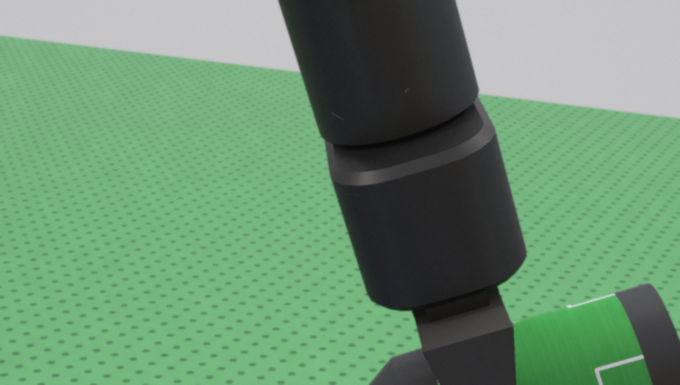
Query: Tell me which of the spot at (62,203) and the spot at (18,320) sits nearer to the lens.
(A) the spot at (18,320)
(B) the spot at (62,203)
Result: A
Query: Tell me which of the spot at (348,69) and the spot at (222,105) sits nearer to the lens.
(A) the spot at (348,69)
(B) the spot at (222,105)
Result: A
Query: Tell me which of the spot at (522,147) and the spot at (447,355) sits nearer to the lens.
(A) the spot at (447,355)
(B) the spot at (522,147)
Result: A
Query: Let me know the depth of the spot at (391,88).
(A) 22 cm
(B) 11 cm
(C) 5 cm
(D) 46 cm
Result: D
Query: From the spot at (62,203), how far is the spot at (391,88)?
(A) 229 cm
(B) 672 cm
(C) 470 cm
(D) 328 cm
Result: D
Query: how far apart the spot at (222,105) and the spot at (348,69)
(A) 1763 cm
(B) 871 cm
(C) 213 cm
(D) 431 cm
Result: D
